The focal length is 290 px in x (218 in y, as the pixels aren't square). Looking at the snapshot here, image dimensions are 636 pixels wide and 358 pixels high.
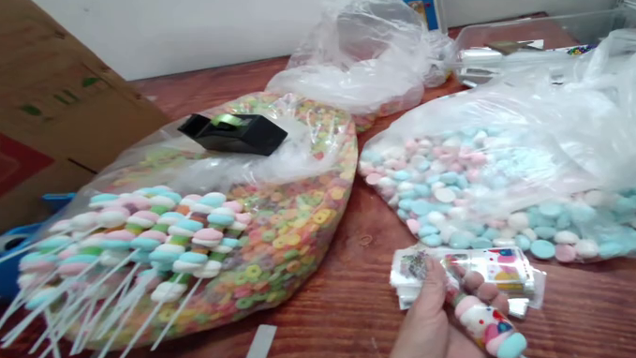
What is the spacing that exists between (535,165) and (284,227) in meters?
0.341

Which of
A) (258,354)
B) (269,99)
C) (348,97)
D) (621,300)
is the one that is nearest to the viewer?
(621,300)

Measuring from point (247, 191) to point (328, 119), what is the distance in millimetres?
201

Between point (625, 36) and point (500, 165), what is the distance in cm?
31.3

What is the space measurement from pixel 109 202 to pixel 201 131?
0.534ft

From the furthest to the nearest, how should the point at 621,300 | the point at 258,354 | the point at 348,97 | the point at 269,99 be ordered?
the point at 269,99
the point at 348,97
the point at 258,354
the point at 621,300

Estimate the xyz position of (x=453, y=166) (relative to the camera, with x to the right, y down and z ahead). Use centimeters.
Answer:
(19.0, -2.2, 39.3)

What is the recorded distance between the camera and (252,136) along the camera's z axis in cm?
46.8

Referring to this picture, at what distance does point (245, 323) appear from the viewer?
449 mm

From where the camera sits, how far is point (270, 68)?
1151 millimetres

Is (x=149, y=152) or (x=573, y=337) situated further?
(x=149, y=152)

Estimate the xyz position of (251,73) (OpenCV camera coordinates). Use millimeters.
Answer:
(-237, -516, 1171)

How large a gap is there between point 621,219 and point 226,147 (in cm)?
58.2

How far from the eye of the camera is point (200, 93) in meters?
1.186

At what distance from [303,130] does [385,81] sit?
0.583ft

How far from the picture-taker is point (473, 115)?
0.351 metres

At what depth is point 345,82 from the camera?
18.03 inches

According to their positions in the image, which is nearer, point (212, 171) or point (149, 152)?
point (212, 171)

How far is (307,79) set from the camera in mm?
502

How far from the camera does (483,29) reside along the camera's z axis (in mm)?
656

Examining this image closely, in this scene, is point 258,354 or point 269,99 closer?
point 258,354

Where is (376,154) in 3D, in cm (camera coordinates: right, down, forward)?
(9.4, -5.4, 48.7)

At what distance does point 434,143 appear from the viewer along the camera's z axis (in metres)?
0.441
